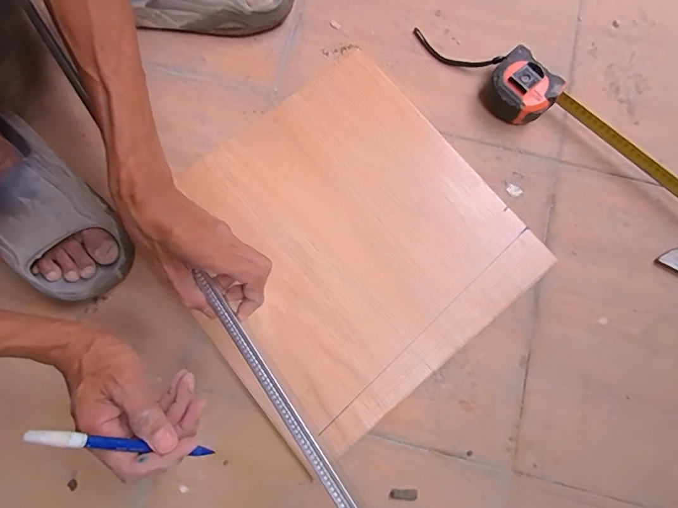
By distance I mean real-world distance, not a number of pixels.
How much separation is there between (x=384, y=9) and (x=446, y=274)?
0.403 meters

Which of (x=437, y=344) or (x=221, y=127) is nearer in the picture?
(x=437, y=344)

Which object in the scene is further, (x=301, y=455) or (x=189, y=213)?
(x=301, y=455)

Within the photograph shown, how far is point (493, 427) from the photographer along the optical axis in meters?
0.478

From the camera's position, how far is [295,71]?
0.575 m

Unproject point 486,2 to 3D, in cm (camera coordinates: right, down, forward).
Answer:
(22.2, -37.8, 61.0)

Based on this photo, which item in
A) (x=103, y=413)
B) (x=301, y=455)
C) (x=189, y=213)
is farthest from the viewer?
(x=301, y=455)

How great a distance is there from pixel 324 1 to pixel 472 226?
15.58 inches

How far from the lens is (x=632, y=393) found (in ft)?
1.589

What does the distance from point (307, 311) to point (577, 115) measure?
447 millimetres

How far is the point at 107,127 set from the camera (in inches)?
14.16

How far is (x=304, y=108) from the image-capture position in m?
0.556

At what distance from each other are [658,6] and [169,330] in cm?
82.8

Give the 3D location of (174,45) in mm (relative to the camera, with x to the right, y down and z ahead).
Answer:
(-233, -297, 578)

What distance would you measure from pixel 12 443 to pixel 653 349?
29.93 inches

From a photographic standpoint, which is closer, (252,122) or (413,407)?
(413,407)

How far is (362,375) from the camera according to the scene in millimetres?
479

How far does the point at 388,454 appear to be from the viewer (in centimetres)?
46.9

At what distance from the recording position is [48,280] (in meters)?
0.477

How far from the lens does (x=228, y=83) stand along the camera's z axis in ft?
1.872

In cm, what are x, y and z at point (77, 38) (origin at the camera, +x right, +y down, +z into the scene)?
(-22.0, -18.2, 34.2)

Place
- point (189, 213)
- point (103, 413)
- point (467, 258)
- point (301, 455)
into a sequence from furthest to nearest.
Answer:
point (467, 258)
point (301, 455)
point (189, 213)
point (103, 413)

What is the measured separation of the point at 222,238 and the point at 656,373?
527mm
